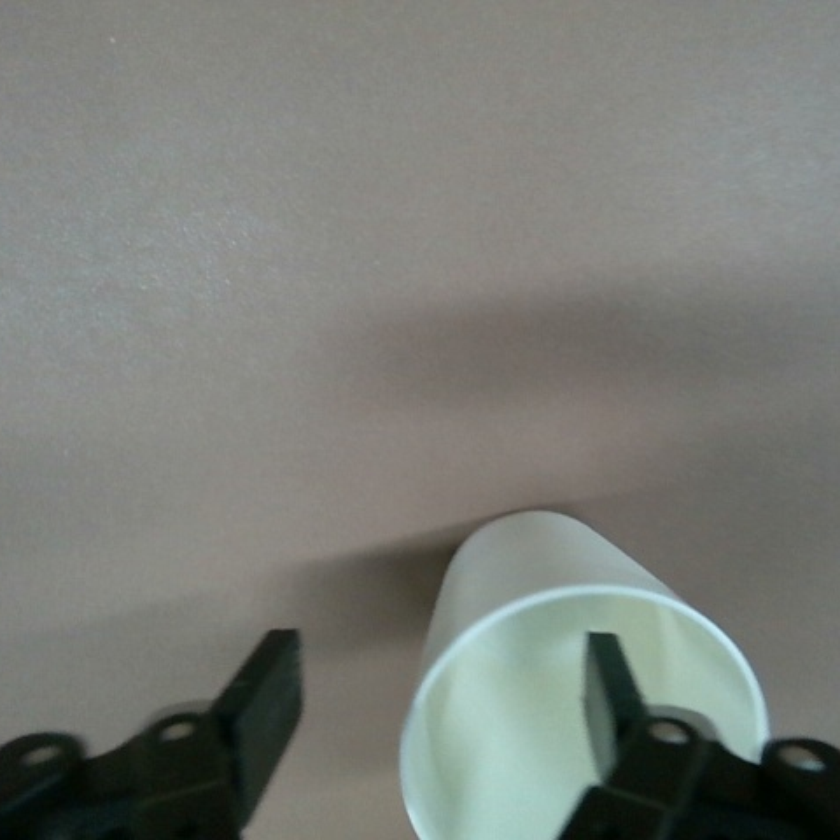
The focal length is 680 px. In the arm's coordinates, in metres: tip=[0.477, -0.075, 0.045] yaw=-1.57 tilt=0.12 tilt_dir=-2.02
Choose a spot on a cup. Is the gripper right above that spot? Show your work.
Cup: pixel (496, 744)
Where the gripper would land: (440, 684)
Error right in the picture ~ 0.015 m
Error up in the picture ~ -0.029 m
Picture right, in the arm's axes = (cos(yaw), sin(yaw)) = (cos(-1.57), sin(-1.57)) = (0.001, -1.000)
Picture up, in the arm's axes = (-sin(yaw), cos(yaw)) = (1.000, 0.001)
Move = error right * picture right + error up * picture up = 0.015 * (0.001, -1.000) + (-0.029) * (1.000, 0.001) = (-0.029, -0.015) m
Target = tip + move = (0.477, -0.075) + (-0.029, -0.015) = (0.448, -0.090) m
Length of the move = sqrt((-0.029)**2 + (-0.015)**2) = 0.033 m
Lined up (within 0.02 m)? 0.033 >= 0.02, so no
